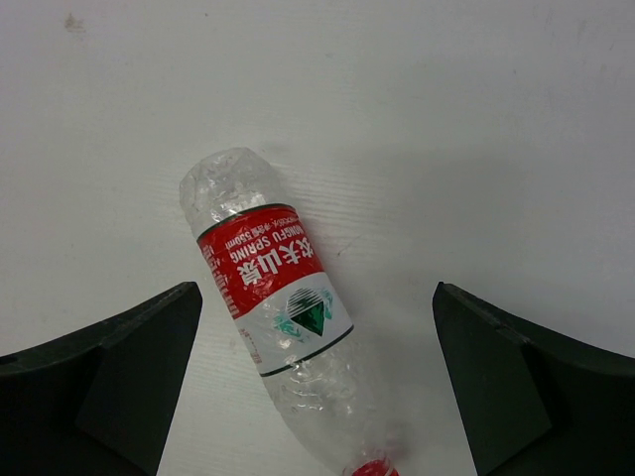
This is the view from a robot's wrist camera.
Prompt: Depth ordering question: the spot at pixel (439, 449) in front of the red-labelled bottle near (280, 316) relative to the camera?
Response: Nope

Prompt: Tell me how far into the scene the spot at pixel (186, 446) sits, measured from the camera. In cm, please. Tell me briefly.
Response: It's about 27.3 centimetres away.

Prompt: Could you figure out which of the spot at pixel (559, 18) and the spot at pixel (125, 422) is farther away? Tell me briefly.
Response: the spot at pixel (559, 18)

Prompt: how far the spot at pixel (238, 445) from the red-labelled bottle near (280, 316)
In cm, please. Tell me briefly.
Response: The distance is about 12.2 centimetres.

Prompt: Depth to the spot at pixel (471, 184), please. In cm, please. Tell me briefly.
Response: That's 26.0 centimetres.

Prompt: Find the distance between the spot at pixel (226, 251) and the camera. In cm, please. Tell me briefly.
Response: 21.8 centimetres or so.

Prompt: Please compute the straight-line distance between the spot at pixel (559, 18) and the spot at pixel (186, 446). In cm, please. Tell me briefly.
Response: Best guess: 38.9 centimetres.

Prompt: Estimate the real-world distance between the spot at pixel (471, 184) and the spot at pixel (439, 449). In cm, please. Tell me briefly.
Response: My estimate is 17.6 centimetres.

